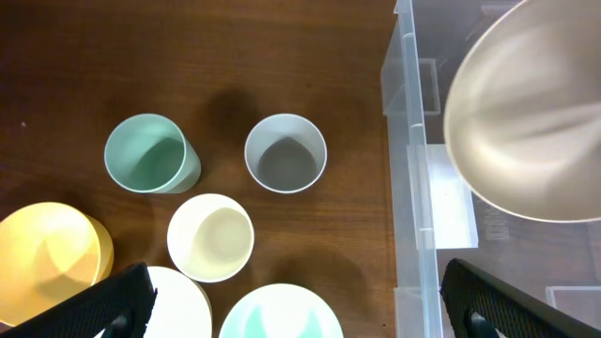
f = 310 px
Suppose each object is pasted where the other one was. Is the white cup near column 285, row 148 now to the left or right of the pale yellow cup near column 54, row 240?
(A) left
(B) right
A
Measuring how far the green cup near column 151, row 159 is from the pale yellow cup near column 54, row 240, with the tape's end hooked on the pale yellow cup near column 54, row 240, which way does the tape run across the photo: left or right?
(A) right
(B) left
A
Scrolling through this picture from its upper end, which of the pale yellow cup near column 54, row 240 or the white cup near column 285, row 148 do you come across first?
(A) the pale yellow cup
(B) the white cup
B
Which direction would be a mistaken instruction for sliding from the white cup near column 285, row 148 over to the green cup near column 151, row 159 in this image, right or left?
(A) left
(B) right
B
